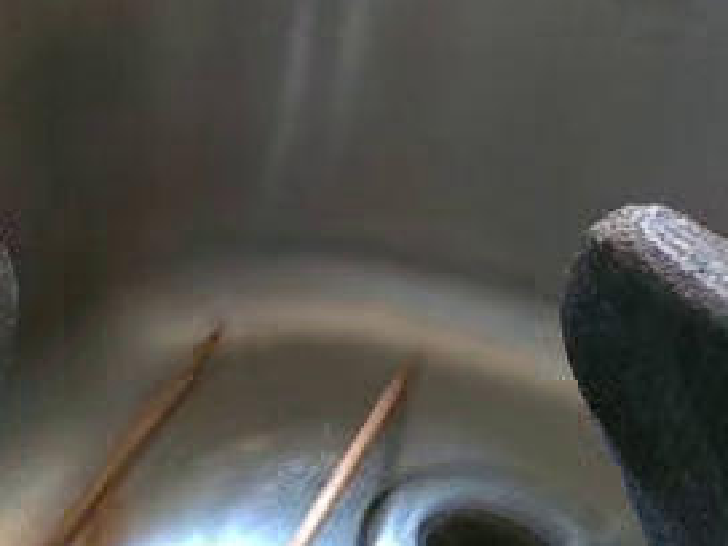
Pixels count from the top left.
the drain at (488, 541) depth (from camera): 45.5 cm
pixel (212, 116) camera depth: 46.3 cm
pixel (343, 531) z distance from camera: 44.4 cm
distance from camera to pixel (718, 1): 44.6 cm
